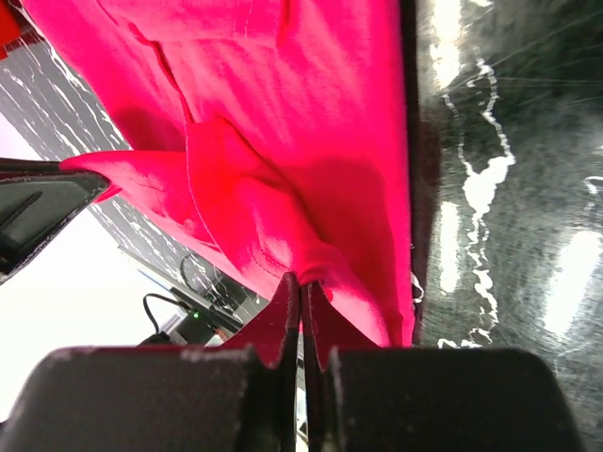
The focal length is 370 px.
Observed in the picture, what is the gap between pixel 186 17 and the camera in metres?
0.144

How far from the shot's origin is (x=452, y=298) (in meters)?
0.188

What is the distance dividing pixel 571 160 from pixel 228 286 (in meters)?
0.401

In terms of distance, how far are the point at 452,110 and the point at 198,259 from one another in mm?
387

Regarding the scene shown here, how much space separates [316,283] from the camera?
130 mm

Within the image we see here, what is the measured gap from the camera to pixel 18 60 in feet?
1.131

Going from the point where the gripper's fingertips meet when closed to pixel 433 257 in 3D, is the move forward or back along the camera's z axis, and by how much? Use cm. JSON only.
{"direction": "forward", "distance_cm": 2.6}

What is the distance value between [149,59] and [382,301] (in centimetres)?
18.1

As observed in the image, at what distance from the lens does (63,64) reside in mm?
284

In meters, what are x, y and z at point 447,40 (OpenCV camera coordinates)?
(0.040, -0.054, 0.104)

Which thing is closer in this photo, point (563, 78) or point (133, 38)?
point (563, 78)

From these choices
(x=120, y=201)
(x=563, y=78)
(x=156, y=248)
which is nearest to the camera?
(x=563, y=78)

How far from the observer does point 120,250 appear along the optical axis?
0.845 meters

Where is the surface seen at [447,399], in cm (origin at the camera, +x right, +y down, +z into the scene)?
(1.2, 1.4, 3.1)

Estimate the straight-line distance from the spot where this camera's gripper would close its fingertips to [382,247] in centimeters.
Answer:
5.2

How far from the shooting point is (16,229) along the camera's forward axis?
0.220 m

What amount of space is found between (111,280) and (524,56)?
932mm

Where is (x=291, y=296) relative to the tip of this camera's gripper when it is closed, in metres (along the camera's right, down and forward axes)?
(-0.002, 0.000, -0.038)

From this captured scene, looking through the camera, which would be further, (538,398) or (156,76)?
(156,76)

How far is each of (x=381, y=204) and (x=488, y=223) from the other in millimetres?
43

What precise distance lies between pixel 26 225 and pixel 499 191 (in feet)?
0.840

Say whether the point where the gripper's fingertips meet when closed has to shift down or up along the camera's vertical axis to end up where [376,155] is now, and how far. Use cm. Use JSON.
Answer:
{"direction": "up", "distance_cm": 4.8}

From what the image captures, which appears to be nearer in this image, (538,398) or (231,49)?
(538,398)

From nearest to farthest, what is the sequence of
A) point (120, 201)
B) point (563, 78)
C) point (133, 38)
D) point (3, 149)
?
point (563, 78) < point (133, 38) < point (120, 201) < point (3, 149)

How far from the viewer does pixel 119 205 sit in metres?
0.514

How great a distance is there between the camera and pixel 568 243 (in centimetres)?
12.6

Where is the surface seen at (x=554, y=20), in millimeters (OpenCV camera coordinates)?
(59, -50, 86)
